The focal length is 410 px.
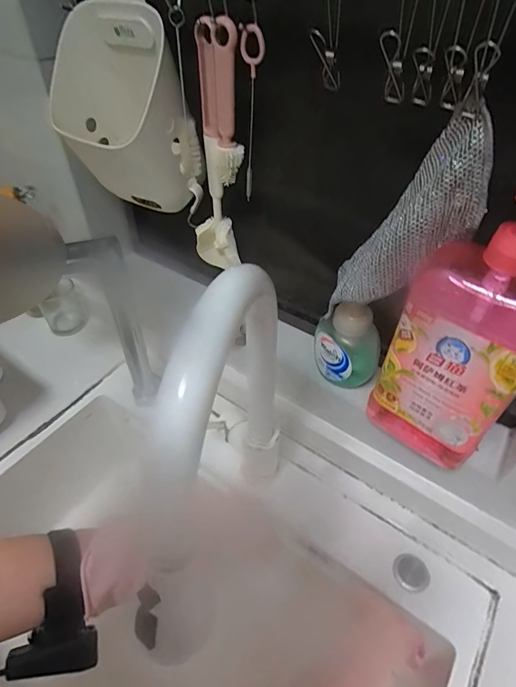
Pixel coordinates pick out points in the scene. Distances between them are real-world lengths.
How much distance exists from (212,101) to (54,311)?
55.1 cm

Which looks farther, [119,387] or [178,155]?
[119,387]

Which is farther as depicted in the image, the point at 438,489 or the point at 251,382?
the point at 438,489

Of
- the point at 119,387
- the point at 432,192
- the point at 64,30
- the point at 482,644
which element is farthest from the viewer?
the point at 119,387

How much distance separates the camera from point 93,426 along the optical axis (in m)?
0.630

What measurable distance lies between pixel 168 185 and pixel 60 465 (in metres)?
0.424

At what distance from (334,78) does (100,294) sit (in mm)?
617

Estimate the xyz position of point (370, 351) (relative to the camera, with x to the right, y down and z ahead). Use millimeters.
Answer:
(129, 9, 465)

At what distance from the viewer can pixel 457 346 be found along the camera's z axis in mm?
336

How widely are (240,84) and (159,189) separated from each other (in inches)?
6.55

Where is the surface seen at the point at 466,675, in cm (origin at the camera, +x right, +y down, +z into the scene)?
(20.8, 33.2, 40.5)

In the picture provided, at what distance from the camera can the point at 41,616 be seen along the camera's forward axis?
34.0 centimetres

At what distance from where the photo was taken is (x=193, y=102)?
0.406m

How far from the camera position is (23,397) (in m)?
0.620

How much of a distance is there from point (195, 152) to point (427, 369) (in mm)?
319

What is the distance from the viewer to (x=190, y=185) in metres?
0.495

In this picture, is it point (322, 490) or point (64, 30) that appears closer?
point (64, 30)

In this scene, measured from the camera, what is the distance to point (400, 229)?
0.347 metres

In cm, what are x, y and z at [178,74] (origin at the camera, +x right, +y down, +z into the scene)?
(-7.8, -26.1, 39.4)

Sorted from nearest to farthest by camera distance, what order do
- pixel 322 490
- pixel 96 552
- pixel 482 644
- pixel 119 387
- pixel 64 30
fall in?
1. pixel 96 552
2. pixel 482 644
3. pixel 64 30
4. pixel 322 490
5. pixel 119 387

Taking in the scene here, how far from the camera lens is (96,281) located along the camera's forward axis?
2.550 ft

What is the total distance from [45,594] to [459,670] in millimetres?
406

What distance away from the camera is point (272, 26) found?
33.8cm
